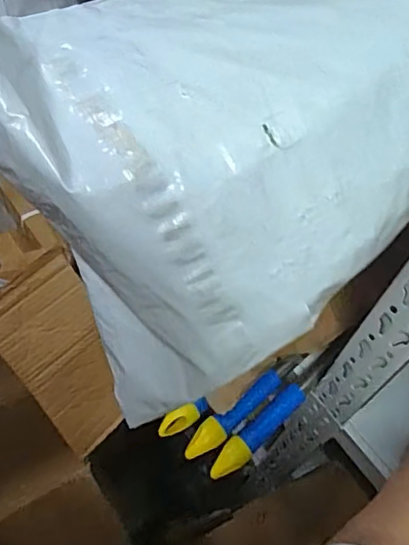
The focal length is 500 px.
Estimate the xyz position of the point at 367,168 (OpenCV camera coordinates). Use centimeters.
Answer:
(5.7, -3.7, 17.1)

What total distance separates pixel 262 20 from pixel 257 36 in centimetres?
1.0

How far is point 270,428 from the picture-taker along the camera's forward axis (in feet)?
2.042

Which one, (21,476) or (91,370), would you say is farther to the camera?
(21,476)

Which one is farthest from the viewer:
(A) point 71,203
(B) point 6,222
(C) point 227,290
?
(B) point 6,222

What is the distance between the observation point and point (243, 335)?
6.61 inches

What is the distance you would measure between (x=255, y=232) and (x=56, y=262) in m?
0.471

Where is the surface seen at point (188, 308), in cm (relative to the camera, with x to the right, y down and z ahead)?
(-0.5, 1.0, 15.9)

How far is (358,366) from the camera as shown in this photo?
21.09 inches

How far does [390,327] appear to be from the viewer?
0.456 m

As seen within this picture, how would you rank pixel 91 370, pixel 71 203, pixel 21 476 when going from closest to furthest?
1. pixel 71 203
2. pixel 91 370
3. pixel 21 476

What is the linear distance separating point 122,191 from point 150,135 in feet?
0.064

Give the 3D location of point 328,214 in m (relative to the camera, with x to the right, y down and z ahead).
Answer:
(0.042, -0.020, 0.166)

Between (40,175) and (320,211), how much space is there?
0.293 ft

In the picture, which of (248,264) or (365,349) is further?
(365,349)

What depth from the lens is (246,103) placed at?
0.154m

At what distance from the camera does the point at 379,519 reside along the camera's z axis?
1.225ft

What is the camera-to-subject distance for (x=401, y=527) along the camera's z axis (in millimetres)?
352

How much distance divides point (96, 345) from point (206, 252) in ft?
1.596

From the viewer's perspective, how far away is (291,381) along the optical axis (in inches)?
25.94

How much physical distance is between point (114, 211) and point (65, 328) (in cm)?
48.1

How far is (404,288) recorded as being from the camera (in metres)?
0.409

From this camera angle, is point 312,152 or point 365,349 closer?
point 312,152
